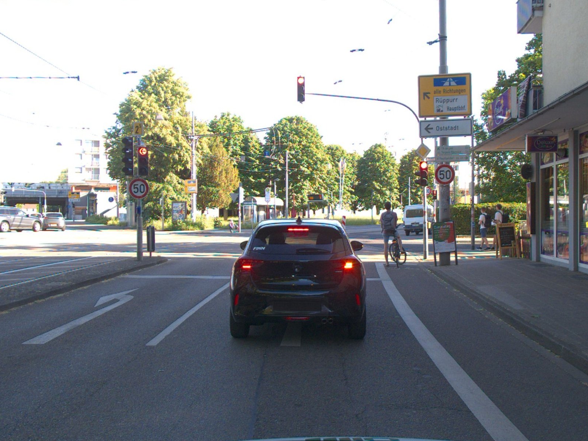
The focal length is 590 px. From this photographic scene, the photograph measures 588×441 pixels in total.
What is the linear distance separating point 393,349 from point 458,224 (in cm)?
3103

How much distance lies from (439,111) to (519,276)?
631 centimetres

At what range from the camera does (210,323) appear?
836cm

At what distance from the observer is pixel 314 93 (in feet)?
68.5

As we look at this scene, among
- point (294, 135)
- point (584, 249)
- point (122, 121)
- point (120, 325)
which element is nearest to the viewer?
point (120, 325)

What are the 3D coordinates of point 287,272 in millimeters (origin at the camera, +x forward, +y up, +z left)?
(6951, -578, 75)

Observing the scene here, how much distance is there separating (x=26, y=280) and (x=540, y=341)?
11.2 m

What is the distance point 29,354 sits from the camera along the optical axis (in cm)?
651

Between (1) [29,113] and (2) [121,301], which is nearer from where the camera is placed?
(2) [121,301]

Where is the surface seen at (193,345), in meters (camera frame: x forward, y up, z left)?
(7.02, -1.39, 1.17)

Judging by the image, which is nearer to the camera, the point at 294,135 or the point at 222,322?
the point at 222,322

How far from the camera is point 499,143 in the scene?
1671cm

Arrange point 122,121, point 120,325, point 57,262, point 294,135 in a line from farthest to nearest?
point 294,135
point 122,121
point 57,262
point 120,325

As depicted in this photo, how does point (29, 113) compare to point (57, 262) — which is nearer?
point (57, 262)

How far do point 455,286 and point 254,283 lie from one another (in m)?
6.85

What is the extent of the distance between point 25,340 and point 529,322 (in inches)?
252

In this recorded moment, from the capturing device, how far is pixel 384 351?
22.3 ft

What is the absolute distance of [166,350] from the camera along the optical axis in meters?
6.70

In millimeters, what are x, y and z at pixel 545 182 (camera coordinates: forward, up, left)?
(16417, 1016, -7091)

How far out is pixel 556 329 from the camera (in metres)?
7.25

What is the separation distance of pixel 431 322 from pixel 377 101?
1340cm

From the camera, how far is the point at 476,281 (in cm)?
1242

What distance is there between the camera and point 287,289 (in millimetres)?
6921
